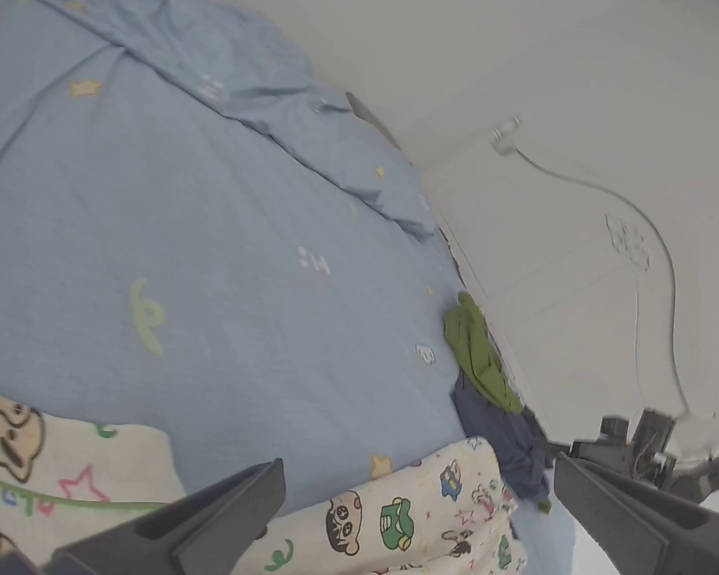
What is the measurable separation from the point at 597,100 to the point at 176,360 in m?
1.517

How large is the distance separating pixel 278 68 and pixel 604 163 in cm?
105.6

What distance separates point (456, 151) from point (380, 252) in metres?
0.975

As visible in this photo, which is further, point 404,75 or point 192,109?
point 404,75

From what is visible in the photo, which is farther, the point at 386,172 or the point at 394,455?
the point at 386,172

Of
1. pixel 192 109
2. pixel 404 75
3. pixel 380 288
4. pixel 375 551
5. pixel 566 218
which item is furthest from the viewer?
pixel 404 75

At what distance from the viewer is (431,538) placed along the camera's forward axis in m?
0.214

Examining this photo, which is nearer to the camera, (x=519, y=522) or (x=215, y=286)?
(x=215, y=286)

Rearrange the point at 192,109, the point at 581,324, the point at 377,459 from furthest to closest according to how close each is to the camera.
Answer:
the point at 581,324, the point at 192,109, the point at 377,459

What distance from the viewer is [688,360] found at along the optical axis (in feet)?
1.616

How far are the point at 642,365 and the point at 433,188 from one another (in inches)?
41.53

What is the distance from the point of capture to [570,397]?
27.51 inches

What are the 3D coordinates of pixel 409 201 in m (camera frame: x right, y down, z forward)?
(0.117, -0.213, 0.714)

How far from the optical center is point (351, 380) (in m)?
0.289

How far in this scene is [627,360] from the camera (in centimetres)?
61.5

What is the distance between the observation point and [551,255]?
33.34 inches

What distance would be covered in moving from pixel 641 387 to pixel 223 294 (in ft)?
3.251

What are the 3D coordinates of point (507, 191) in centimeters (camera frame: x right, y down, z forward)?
(54.6, -37.7, 101.3)

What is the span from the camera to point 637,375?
586 millimetres

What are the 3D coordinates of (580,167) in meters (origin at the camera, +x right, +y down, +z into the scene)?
(0.773, -0.464, 0.854)

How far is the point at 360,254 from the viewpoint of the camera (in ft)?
1.529

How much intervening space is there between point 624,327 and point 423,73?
1495mm

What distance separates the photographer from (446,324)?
0.572 meters
